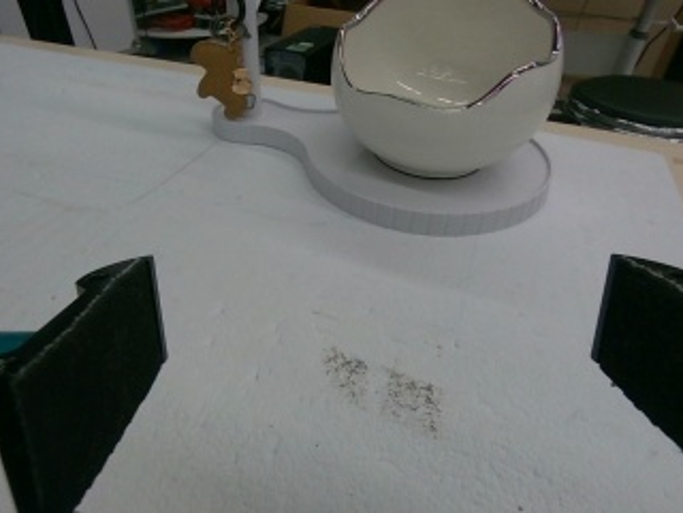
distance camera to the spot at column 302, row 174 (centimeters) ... 31.9
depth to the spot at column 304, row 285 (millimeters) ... 232
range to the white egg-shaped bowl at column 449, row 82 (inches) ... 12.8
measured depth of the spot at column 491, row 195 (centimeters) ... 28.3
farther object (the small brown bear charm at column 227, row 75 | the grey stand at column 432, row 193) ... small brown bear charm
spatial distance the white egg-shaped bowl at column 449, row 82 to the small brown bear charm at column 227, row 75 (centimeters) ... 15.7
